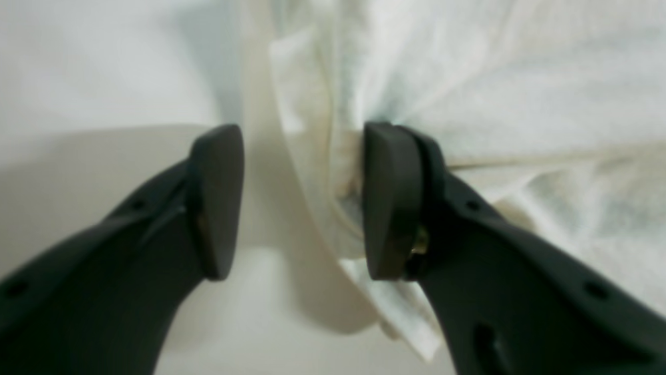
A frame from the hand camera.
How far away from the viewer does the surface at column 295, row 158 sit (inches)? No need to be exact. About 5 inches
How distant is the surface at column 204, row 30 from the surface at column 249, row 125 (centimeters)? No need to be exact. About 3 centimeters
